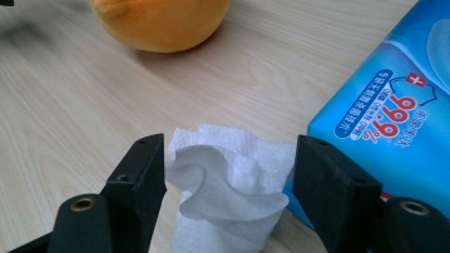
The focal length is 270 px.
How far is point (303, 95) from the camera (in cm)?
20.7
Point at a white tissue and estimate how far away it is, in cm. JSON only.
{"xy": [237, 219], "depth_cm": 12.0}
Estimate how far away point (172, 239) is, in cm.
14.9
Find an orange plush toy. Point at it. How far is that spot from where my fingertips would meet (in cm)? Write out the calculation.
Where the fingertips would meet: pixel (224, 149), depth ~ 11.2 cm
Orange plush toy: pixel (159, 18), depth ~ 21.2 cm
Ahead = object depth - fingertip depth = 21.2 - 11.2 = 10.0 cm
Right of the fingertips ~ -4.2 cm
Down from the fingertips ~ -9.7 cm
Total distance = sqrt(ahead**2 + right**2 + down**2) = sqrt(10.0**2 + (-4.2)**2 + (-9.7)**2) = 14.6 cm
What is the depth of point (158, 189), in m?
0.10
